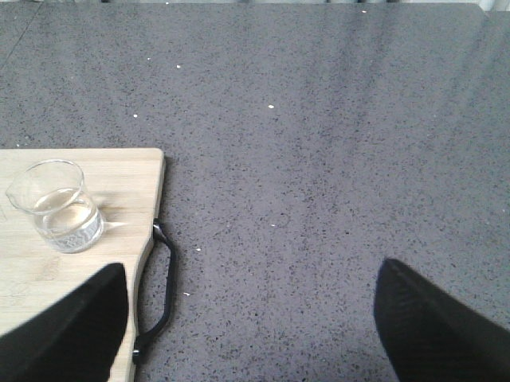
What distance lies between the cutting board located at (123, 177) and the tips of the gripper in mm? A rough figure will do. Say it as you would aloud. Answer: two hundred seventy-two millimetres
